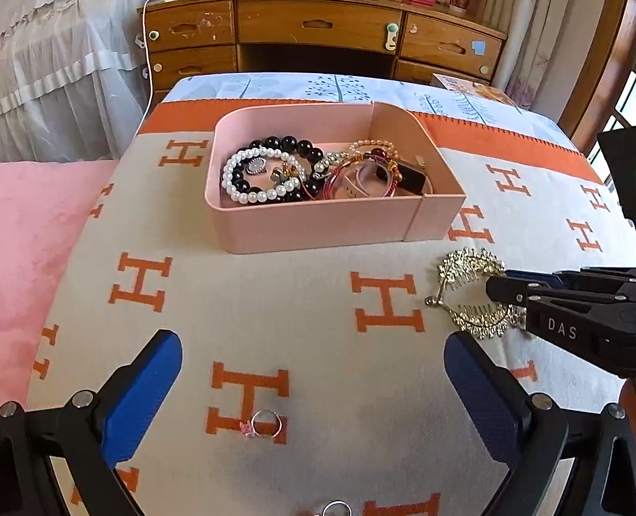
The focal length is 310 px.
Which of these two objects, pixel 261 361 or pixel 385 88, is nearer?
pixel 261 361

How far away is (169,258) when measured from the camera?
212 millimetres

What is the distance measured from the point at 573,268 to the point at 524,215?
76 millimetres

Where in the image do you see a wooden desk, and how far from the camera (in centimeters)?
(319, 25), 73.0 centimeters

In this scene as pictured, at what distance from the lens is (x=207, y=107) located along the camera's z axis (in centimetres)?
33.3

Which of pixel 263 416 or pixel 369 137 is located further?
pixel 369 137

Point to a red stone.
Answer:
(334, 514)

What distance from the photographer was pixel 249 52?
857mm

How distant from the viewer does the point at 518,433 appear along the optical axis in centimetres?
5.7

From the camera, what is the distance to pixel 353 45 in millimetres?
775

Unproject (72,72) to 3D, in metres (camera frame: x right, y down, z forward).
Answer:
(-0.852, -0.638, 0.687)

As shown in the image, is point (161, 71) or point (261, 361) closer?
point (261, 361)

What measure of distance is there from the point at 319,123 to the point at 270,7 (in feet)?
2.41

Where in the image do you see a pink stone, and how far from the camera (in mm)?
(264,424), 155 mm

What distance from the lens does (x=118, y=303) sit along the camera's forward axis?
187mm

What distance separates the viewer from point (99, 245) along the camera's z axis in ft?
0.70

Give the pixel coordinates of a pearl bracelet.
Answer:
(255, 178)

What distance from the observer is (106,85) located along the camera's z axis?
2.495 feet

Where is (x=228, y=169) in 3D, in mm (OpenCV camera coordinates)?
(-72, -70, 237)

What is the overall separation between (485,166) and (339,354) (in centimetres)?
26.3

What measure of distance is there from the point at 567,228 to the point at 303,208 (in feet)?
0.95

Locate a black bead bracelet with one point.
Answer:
(296, 150)
